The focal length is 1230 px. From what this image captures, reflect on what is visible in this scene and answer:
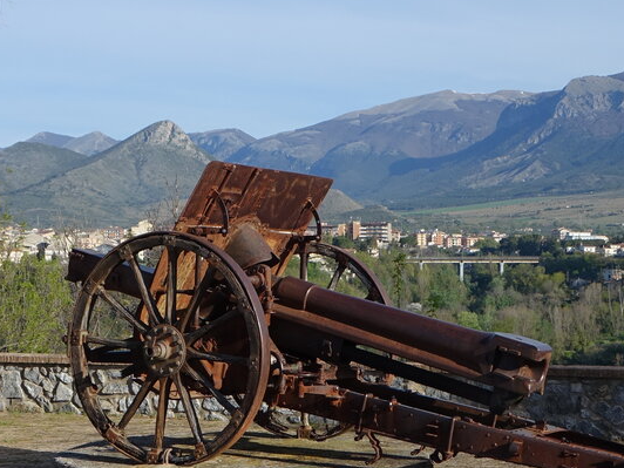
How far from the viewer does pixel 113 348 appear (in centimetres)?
758

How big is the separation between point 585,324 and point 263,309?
34774 millimetres

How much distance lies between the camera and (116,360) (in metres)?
7.44

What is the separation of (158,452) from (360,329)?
4.44ft

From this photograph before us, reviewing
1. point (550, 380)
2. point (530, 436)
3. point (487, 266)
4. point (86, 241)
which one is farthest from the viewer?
point (487, 266)

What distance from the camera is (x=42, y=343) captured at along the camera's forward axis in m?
21.7

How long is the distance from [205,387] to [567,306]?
3782cm

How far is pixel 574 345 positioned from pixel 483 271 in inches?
894

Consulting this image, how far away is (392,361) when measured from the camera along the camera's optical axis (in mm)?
7439

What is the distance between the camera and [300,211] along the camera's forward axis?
7.95 meters

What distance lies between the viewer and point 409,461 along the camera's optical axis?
7290 mm

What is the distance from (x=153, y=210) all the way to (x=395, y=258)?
9921mm

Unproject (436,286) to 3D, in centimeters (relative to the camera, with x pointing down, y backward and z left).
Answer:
(185, -4278, -433)

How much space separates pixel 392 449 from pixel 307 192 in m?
2.69

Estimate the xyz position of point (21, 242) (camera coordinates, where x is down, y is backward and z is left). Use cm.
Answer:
(16, -2270, 543)

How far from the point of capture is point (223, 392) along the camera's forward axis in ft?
24.1

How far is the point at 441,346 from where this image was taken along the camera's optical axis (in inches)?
260

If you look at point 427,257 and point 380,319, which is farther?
point 427,257

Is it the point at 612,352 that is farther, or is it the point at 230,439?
the point at 612,352

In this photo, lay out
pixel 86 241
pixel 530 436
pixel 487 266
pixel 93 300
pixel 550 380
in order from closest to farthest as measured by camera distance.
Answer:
pixel 530 436, pixel 93 300, pixel 550 380, pixel 86 241, pixel 487 266

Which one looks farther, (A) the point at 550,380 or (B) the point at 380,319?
(A) the point at 550,380

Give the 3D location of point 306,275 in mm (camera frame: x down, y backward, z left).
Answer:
(292, -8657, 39)

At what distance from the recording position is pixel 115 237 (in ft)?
111
